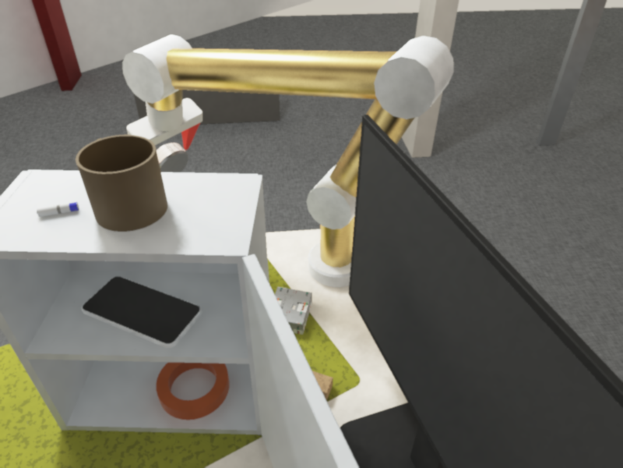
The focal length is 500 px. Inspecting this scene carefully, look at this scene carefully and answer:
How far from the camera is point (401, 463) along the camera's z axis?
2.377 ft

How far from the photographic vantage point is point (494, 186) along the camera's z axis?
2.539m

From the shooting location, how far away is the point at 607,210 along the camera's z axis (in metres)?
2.385

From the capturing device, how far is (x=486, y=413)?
481 millimetres

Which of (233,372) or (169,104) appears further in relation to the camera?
(169,104)

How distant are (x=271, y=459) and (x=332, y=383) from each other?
15.9cm

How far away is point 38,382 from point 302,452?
42.9 cm

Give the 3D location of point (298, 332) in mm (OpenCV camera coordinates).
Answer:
(-24, 182, 917)

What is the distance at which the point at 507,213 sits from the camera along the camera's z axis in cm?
236.0

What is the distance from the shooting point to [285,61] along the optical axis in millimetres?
775

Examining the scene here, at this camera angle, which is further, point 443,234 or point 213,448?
point 213,448

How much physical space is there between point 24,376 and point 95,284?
0.252m

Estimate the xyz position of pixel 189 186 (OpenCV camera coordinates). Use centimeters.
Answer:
(-15.5, -6.1, 63.5)

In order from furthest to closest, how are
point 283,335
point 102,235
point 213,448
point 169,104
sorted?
point 169,104, point 213,448, point 102,235, point 283,335

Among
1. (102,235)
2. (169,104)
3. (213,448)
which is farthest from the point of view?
(169,104)

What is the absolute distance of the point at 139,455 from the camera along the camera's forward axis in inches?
29.19

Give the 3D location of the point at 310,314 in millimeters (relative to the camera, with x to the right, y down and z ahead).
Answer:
(-2, 155, 956)

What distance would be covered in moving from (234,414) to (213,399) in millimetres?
41

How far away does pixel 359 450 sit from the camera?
739mm

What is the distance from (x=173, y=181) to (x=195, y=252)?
0.148 meters

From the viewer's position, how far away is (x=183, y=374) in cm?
83.7

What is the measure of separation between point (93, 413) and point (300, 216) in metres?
1.619
